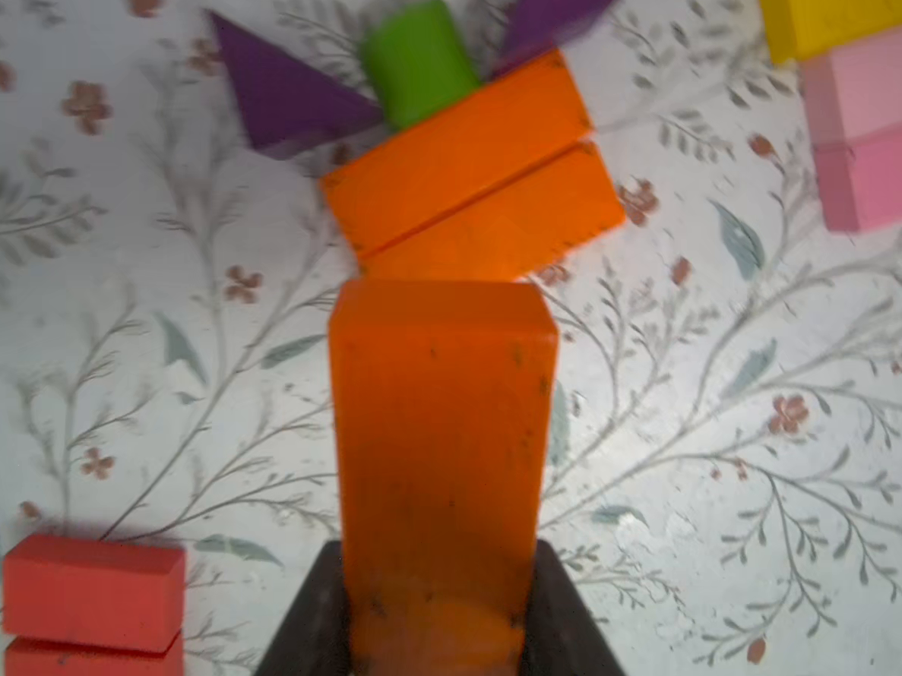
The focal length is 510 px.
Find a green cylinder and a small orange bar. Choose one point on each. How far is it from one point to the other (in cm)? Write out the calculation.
Green cylinder: pixel (411, 52), depth ≈ 16.1 cm
Small orange bar: pixel (512, 232), depth ≈ 16.5 cm
Offset across the image ≈ 6.2 cm
Depth offset = 16.5 - 16.1 = 0.4 cm
Distance = √(offset across the image² + depth offset²) = √(6.2² + 0.4²) = 6.2 cm
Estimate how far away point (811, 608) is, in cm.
19.4
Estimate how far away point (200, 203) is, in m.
0.18
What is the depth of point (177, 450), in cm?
19.1
